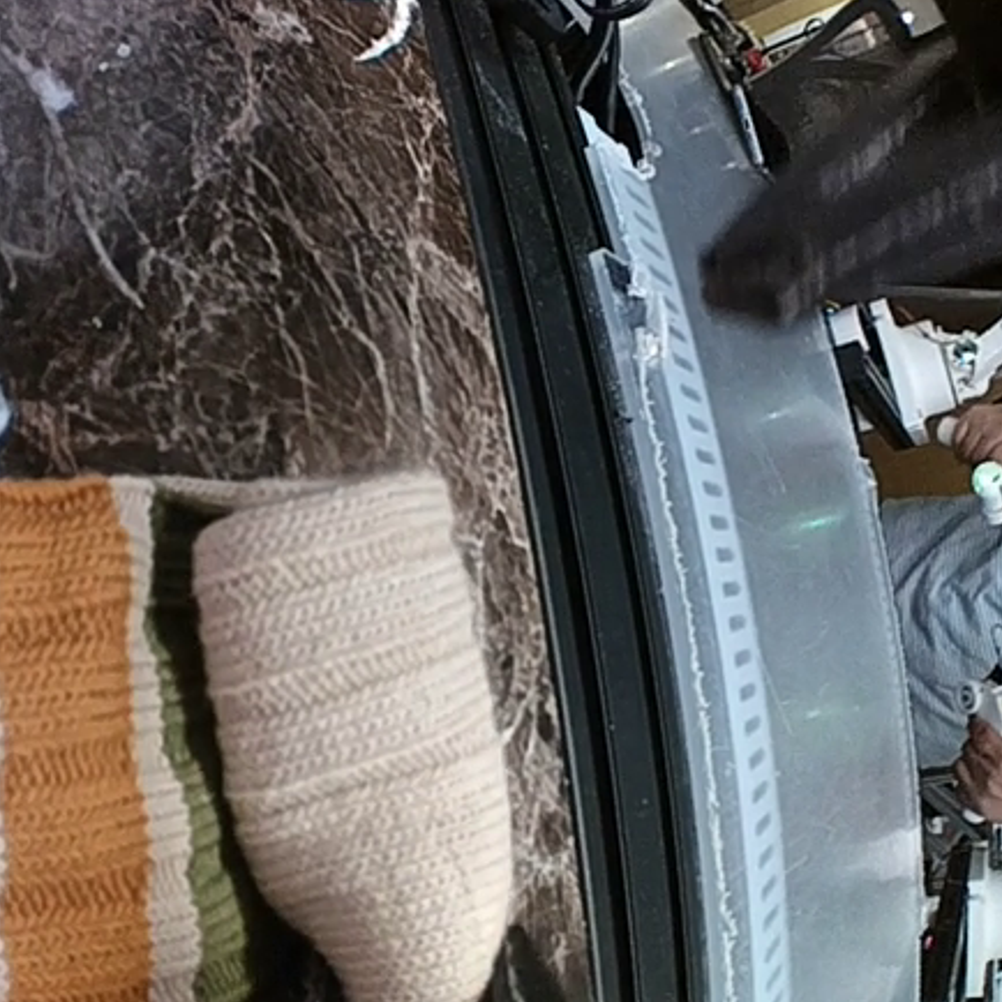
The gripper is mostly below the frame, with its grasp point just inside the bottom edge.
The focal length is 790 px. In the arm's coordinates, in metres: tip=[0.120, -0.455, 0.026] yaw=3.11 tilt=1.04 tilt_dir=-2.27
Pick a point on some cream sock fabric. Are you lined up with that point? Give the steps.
Cream sock fabric: pixel (365, 786)
Spot straight below the gripper: (331, 939)
Offset right in the image ≈ -0.018 m, after correcting for the viewing angle (in raw pixels, the point is right of the landing spot)
Offset up in the image ≈ 0.021 m
Image right, in the arm's axes = (cos(yaw), sin(yaw)) = (cos(3.11), sin(3.11)) = (-1.000, 0.032)
Image up, in the arm's axes = (-sin(yaw), cos(yaw)) = (-0.032, -1.000)
Move = offset right * image right + offset up * image up = -0.018 * (-1.000, 0.032) + 0.021 * (-0.032, -1.000) = (0.017, -0.022) m
Goal = tip + move = (0.120, -0.455) + (0.017, -0.022) = (0.137, -0.477) m
Distance to move = sqrt(0.017^2 + (-0.022)^2) = 0.028 m
Lined up (within 0.02 m)? 0.028 >= 0.02, so no
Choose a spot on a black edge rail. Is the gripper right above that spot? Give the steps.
Black edge rail: pixel (504, 93)
Spot straight below the gripper: (331, 939)
Offset right in the image ≈ 0.060 m
Offset up in the image ≈ 0.212 m
Image right, in the arm's axes = (cos(yaw), sin(yaw)) = (cos(3.11), sin(3.11)) = (-1.000, 0.032)
Image up, in the arm's axes = (-sin(yaw), cos(yaw)) = (-0.032, -1.000)
Move = offset right * image right + offset up * image up = 0.060 * (-1.000, 0.032) + 0.212 * (-0.032, -1.000) = (-0.067, -0.210) m
Goal = tip + move = (0.120, -0.455) + (-0.067, -0.210) = (0.053, -0.665) m
Distance to move = sqrt((-0.067)^2 + (-0.210)^2) = 0.220 m
Lined up (within 0.02 m)? 0.220 >= 0.02, so no
